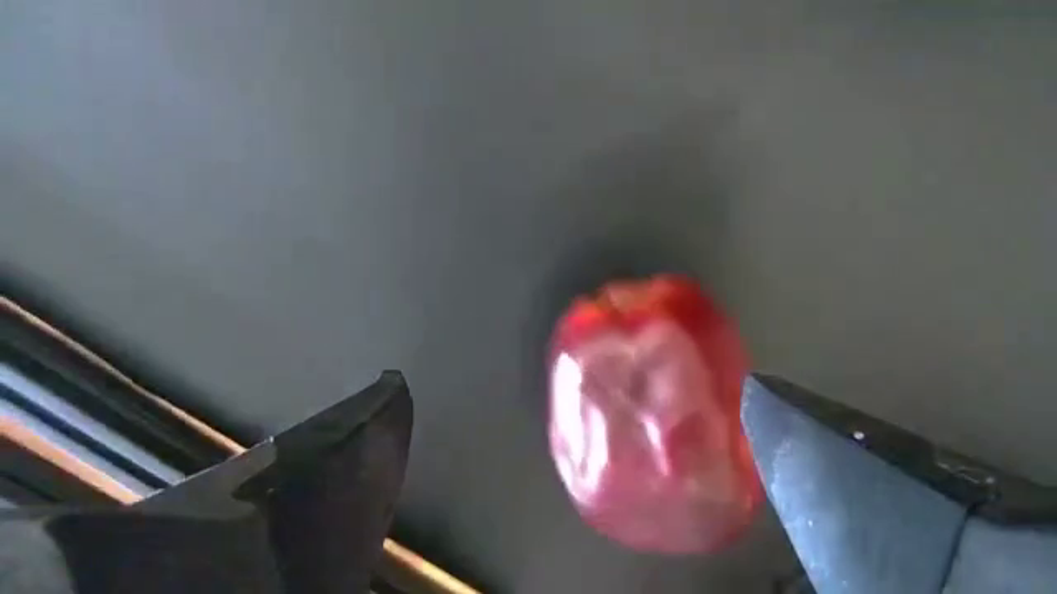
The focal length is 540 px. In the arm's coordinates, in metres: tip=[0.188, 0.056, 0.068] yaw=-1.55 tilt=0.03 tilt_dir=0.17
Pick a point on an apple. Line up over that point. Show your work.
Apple: pixel (651, 438)
Where the gripper would land: (564, 287)
Gap right in the picture ≈ 0.022 m
Gap up in the picture ≈ -0.030 m
Picture right, in the arm's axes = (cos(yaw), sin(yaw)) = (cos(-1.55), sin(-1.55)) = (0.021, -1.000)
Picture up, in the arm's axes = (-sin(yaw), cos(yaw)) = (1.000, 0.021)
Move = gap right × picture right + gap up × picture up = 0.022 × (0.021, -1.000) + (-0.030) × (1.000, 0.021) = (-0.030, -0.023) m
Goal = tip + move = (0.188, 0.056) + (-0.030, -0.023) = (0.158, 0.033) m
Length of the move = √((-0.030)² + (-0.023)²) = 0.038 m
Lined up already (within 0.02 m)? 0.038 ≥ 0.02, so no
